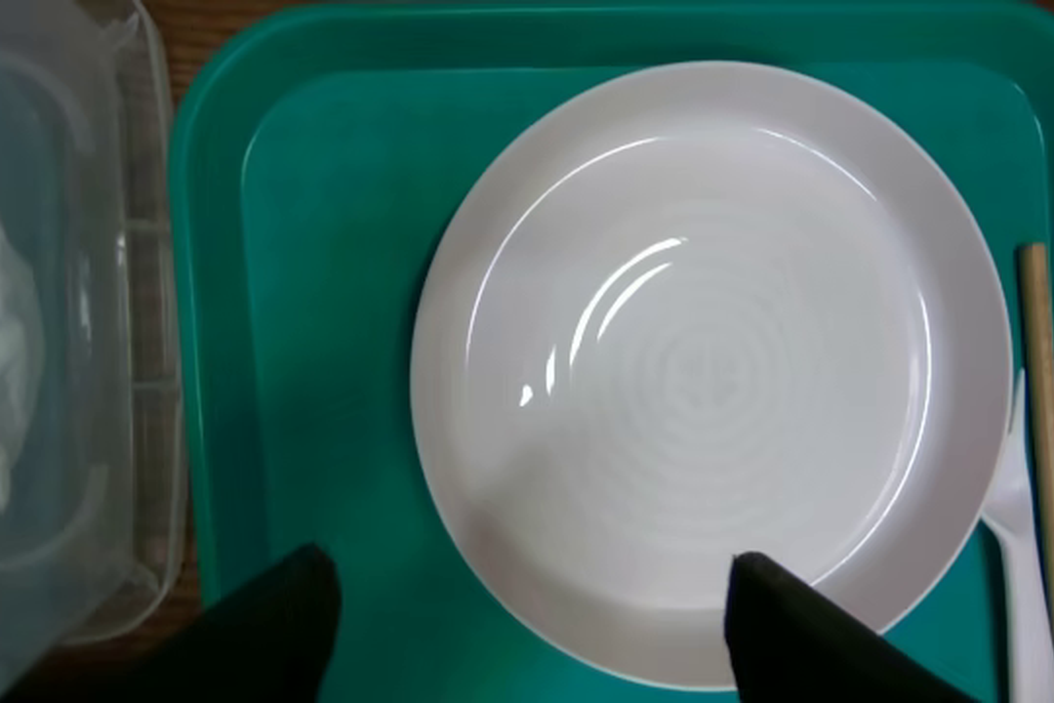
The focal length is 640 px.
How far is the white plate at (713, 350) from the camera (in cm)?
19.6
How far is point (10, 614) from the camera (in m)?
0.175
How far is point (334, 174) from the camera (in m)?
0.193
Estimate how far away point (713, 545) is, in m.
0.204
